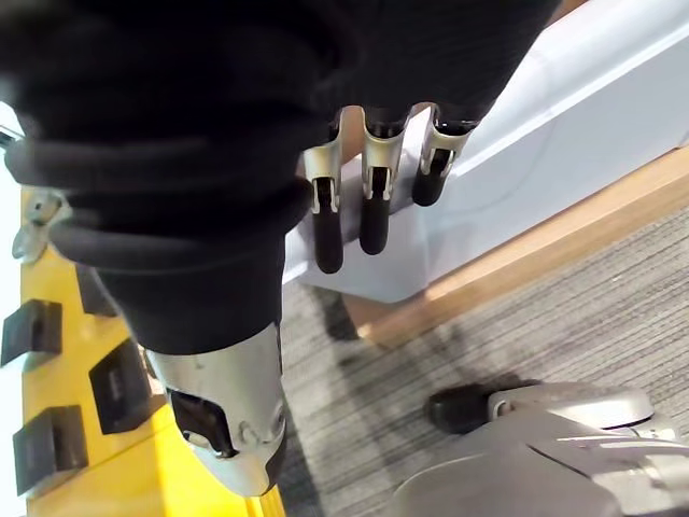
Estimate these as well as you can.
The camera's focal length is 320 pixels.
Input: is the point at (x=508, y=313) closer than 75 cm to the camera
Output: yes
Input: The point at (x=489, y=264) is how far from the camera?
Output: It's 41.6 cm away.
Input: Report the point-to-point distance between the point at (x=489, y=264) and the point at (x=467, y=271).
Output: 2.8 cm or so.
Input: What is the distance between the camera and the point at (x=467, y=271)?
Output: The depth is 41.9 cm.
